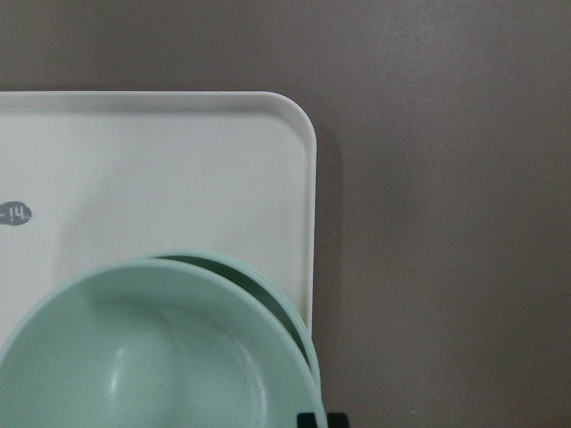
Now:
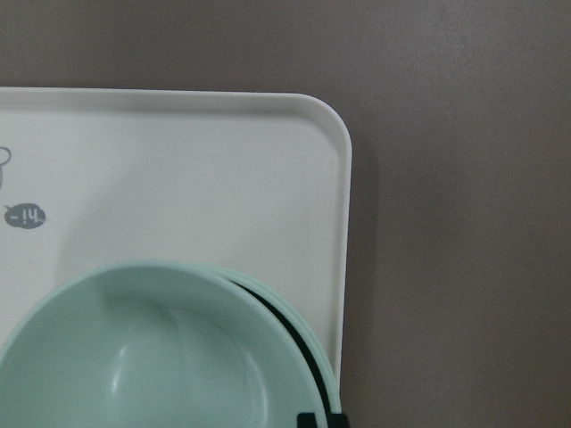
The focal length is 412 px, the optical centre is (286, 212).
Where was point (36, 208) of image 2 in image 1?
[22, 205]
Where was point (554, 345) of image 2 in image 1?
[503, 314]
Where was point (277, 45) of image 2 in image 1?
[245, 46]
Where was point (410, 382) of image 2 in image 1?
[376, 353]
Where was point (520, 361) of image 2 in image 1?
[474, 330]
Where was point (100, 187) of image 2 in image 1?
[83, 184]
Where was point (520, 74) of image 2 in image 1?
[468, 69]
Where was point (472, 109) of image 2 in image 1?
[426, 102]
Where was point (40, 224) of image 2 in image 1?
[26, 220]
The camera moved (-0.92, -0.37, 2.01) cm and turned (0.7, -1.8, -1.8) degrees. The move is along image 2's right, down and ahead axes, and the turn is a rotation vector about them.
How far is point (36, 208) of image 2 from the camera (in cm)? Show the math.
In image 1: (22, 205)
Lens distortion: small
Corrected for the turn = (22, 205) rotated by (-0.7, 1.8, 1.8) degrees = (40, 202)
Disparity in y = 202 − 208 = -6 px, too small to triangulate
Depth ≈ 26.2 cm
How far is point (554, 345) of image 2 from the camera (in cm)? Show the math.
In image 1: (503, 314)
Lens distortion: small
Corrected for the turn = (503, 314) rotated by (-0.7, 1.8, 1.8) degrees = (517, 328)
Disparity in x = 517 − 554 = -37 px
Pixels from centre = 517 − 286 = 231 px
Depth = (focal length × move right − pixels from centre × move ahead) ÷ disparity = (412 × (-0.92) − 231 × 2.01) ÷ (-37) = (-379.04 − 464.31) ÷ (-37) = -843.35 ÷ (-37) = 22.8 cm
